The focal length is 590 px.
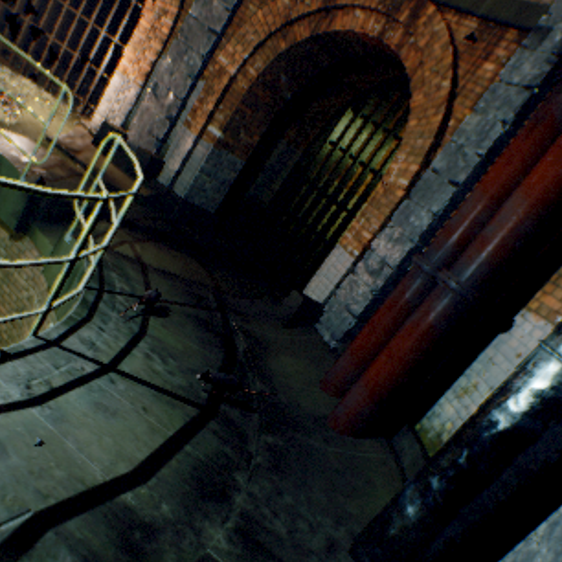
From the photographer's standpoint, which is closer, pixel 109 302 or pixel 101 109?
pixel 109 302

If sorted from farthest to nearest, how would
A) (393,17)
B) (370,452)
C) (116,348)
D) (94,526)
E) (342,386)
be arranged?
(393,17), (342,386), (370,452), (116,348), (94,526)

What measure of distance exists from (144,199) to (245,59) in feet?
9.10

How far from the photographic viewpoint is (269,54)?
10.4 metres

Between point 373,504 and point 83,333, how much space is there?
2841 mm

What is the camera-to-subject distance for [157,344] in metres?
5.64

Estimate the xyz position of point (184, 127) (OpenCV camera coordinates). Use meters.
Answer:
(-1.74, -2.54, 10.81)

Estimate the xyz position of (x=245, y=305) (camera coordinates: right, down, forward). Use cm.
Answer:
(-53, 41, 823)

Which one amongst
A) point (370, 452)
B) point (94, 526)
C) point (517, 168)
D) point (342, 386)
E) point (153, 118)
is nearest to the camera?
point (94, 526)

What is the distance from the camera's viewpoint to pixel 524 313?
18.5ft

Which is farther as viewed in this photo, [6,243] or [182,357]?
[6,243]

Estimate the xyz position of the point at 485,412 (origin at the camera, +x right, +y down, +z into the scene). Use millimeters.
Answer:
(1252, 840, 3677)

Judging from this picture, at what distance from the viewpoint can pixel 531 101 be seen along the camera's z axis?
23.7 feet

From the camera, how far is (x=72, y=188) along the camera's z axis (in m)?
8.71

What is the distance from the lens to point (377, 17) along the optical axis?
9.59 meters

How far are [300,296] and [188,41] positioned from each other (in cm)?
526

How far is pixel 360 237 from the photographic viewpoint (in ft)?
27.6

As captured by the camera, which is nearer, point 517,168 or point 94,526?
point 94,526

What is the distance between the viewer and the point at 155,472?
376 cm

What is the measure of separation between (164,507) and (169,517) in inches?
3.0

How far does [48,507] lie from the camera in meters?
2.89

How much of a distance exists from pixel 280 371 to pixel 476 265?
7.96ft

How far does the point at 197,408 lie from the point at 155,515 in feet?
5.37
